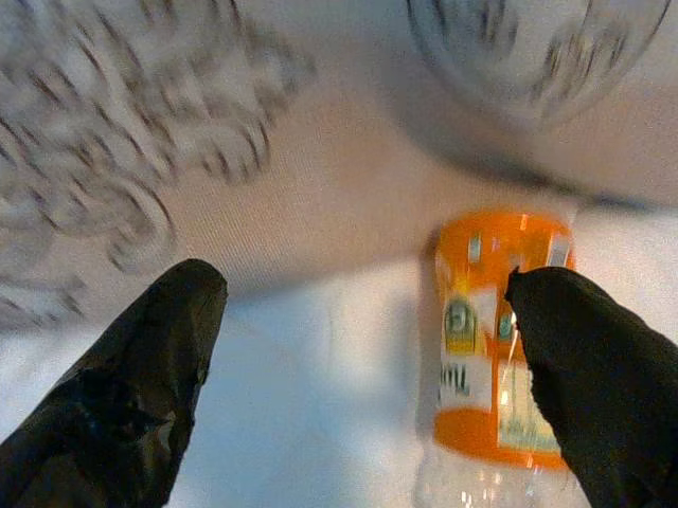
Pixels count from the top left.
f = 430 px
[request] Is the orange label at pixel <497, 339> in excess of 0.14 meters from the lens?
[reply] Yep
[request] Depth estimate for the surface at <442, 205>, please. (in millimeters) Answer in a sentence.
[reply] The surface at <442, 205> lies at roughly 216 millimeters from the camera.
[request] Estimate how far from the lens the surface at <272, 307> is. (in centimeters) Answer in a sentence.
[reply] Measured from the camera, the surface at <272, 307> is 21.0 centimeters away.
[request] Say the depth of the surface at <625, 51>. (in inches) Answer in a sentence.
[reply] Measured from the camera, the surface at <625, 51> is 6.8 inches away.
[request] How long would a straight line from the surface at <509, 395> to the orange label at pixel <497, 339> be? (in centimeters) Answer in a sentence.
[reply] The vector from the surface at <509, 395> to the orange label at pixel <497, 339> has a length of 2.2 centimeters.
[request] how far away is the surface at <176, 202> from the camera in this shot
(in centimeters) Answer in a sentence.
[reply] The depth of the surface at <176, 202> is 16.6 centimeters.
